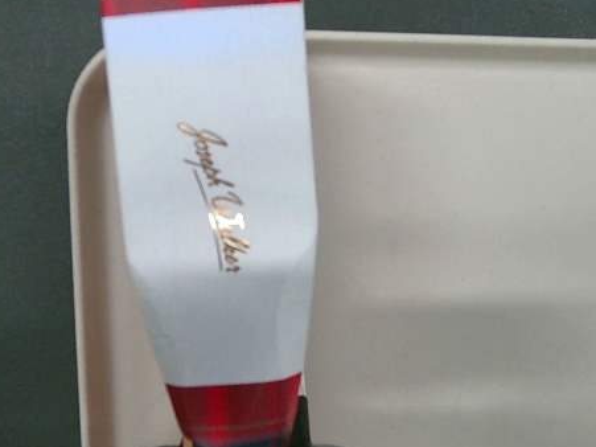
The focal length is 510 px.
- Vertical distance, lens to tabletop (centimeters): 20
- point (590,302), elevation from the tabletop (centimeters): 0
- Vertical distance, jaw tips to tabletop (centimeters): 4
